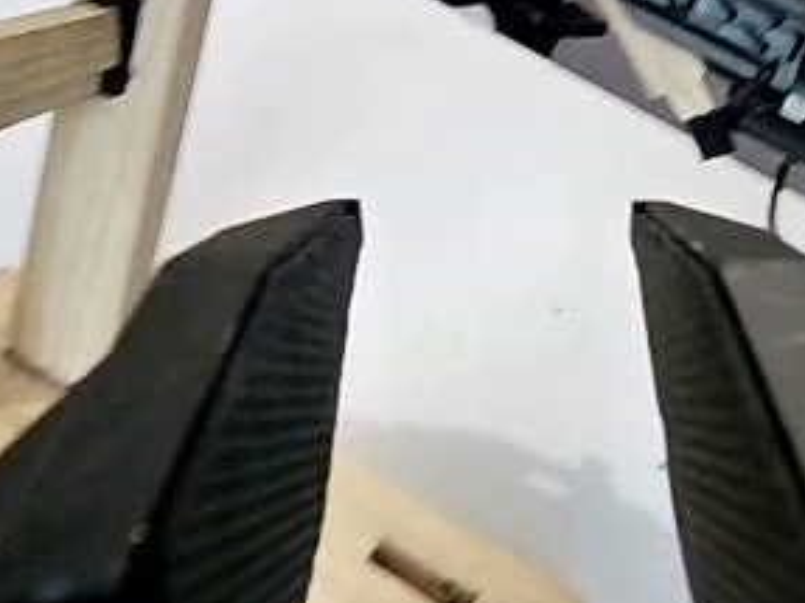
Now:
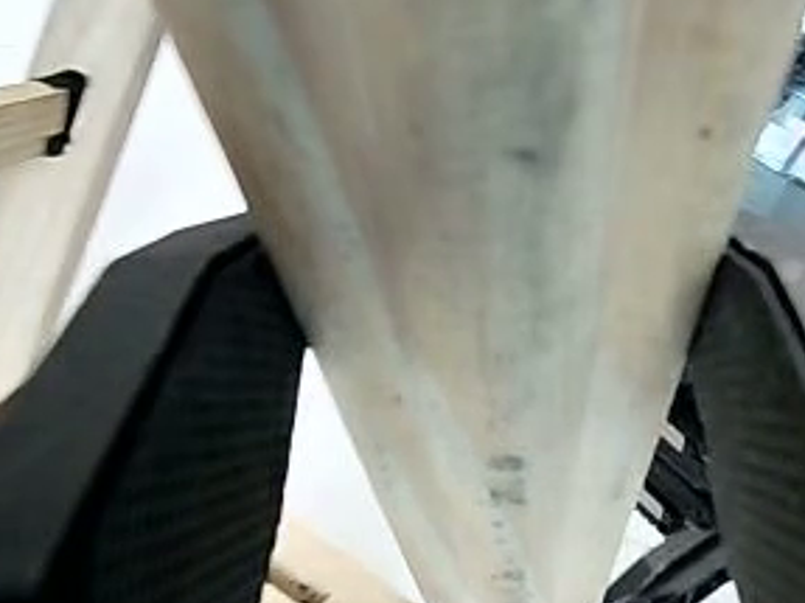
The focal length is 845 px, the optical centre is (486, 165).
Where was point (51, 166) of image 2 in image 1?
[114, 107]
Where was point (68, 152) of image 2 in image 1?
[131, 88]
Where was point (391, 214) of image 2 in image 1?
moved
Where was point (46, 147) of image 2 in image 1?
[102, 84]
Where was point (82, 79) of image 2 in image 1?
out of view
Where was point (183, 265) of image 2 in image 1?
on the gripper
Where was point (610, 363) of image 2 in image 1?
moved
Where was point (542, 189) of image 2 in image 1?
moved
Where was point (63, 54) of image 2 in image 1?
out of view
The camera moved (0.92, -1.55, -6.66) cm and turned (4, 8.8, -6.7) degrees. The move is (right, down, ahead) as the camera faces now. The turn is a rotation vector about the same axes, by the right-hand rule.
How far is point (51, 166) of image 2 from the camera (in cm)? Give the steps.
Same point in image 1: (114, 107)
Lens distortion: small
Corrected for the turn = (114, 107) rotated by (-4, -8.8, 6.7) degrees = (-44, 109)
Shift in x = -44 − 51 = -95 px
Pixels from centre = -44 − 486 = -530 px
Depth = (focal length × move right − pixels from centre × move ahead) / shift = (845 × 0.92 − (-530) × (-6.66)) / (-95) = (777.4 − 3529.8) / (-95) = -2752.4 / (-95) = 29.0 cm
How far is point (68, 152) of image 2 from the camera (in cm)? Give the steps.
Same point in image 1: (131, 88)
Lens distortion: small
Corrected for the turn = (131, 88) rotated by (-4, -8.8, 6.7) degrees = (-21, 92)
Shift in x = -21 − 68 = -89 px
Pixels from centre = -21 − 486 = -507 px
Depth = (focal length × move right − pixels from centre × move ahead) / shift = (845 × 0.92 − (-507) × (-6.66)) / (-89) = (777.4 − 3376.62) / (-89) = -2599.22 / (-89) = 29.2 cm
